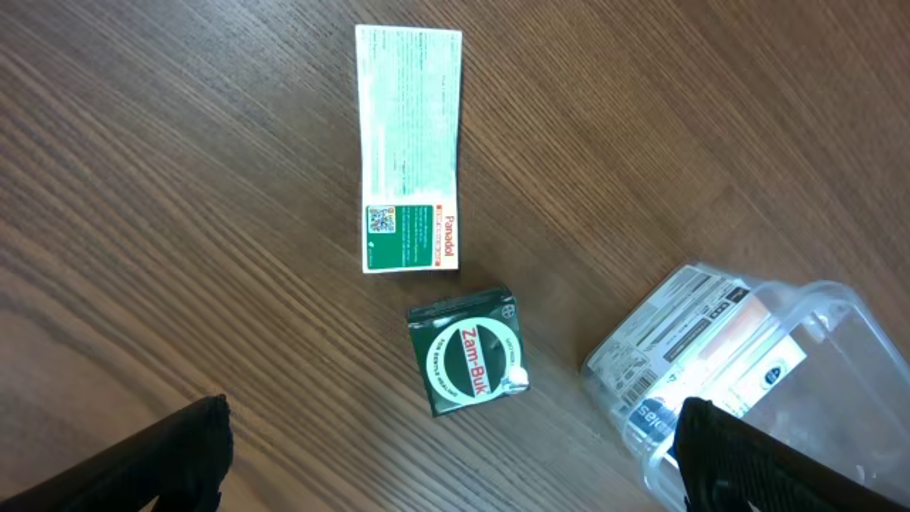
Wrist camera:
Across and up/down, how far is the green-and-white box seen at [408, 57] from where the TCP is pointing?
Aligning the claw with the green-and-white box seen at [408, 57] in the end effector's frame takes 0.023 meters left and 0.061 meters up.

What's the sideways correction so the jaws line up with the small dark green Zam-Buk box seen at [465, 333]?
The lateral move that lines the hand up with the small dark green Zam-Buk box seen at [465, 333] is 0.005 meters right.

